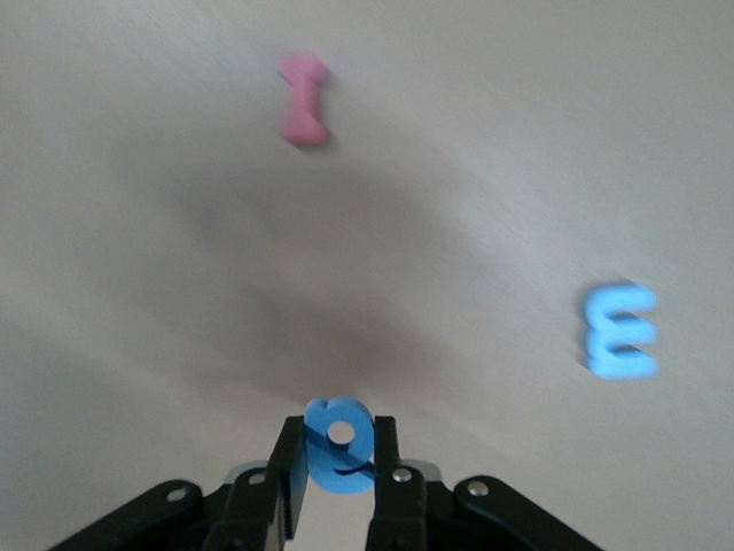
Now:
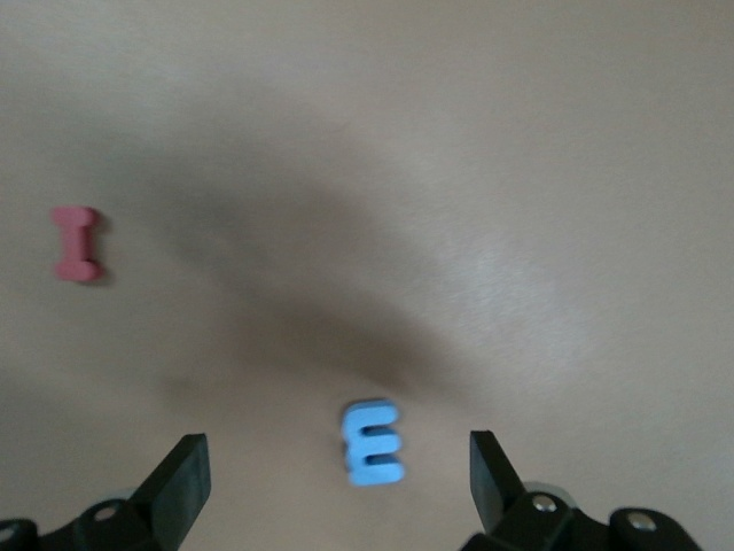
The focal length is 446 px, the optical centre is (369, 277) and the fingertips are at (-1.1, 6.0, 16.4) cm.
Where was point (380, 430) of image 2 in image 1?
[631, 319]
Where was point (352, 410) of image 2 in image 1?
[597, 292]
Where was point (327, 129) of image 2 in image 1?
out of view
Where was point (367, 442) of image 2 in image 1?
[616, 331]
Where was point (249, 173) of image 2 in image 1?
out of view
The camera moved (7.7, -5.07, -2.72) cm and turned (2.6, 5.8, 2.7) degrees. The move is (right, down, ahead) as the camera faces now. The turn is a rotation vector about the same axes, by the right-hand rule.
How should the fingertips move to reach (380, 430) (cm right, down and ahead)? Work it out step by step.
Match in image 1: (631, 319)
Lens distortion: small
Corrected for the turn = (631, 319) rotated by (-2.6, -5.8, -2.7) degrees = (577, 326)
Parallax in x = 577 − 380 = 197 px
Pixels from centre = 577 − 369 = 208 px
Depth = (focal length × move right − pixels from centre × move ahead) ÷ parallax = (446 × 7.7 − 208 × (-2.72)) ÷ 197 = (3434.2 − (-565.76)) ÷ 197 = 3999.96 ÷ 197 = 20.3 cm
Right of the camera = (x − centre x) × depth ÷ focal length = (380 − 369) × 20.3 ÷ 446 = 0.5 cm
Down from the camera = (y − centre y) × depth ÷ focal length = (430 − 277) × 20.3 ÷ 446 = 7.0 cm
From the fingertips = (right, down, depth) − fingertips = (0.5, 7.0, 20.3) − (-1.1, 6.0, 16.4) = (1.6, 1.0, 3.9) cm
Between the fingers? no
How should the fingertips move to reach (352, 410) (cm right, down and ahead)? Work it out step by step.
Match in image 1: (597, 292)
Lens distortion: small
Corrected for the turn = (597, 292) rotated by (-2.6, -5.8, -2.7) degrees = (544, 302)
Parallax in x = 544 − 352 = 192 px
Pixels from centre = 544 − 369 = 175 px
Depth = (focal length × move right − pixels from centre × move ahead) ÷ parallax = (446 × 7.7 − 175 × (-2.72)) ÷ 192 = (3434.2 − (-476)) ÷ 192 = 3910.2 ÷ 192 = 20.4 cm
Right of the camera = (x − centre x) × depth ÷ focal length = (352 − 369) × 20.4 ÷ 446 = -0.8 cm
Down from the camera = (y − centre y) × depth ÷ focal length = (410 − 277) × 20.4 ÷ 446 = 6.1 cm
From the fingertips = (right, down, depth) − fingertips = (-0.8, 6.1, 20.4) − (-1.1, 6.0, 16.4) = (0.3, 0.1, 4.0) cm
Between the fingers? no
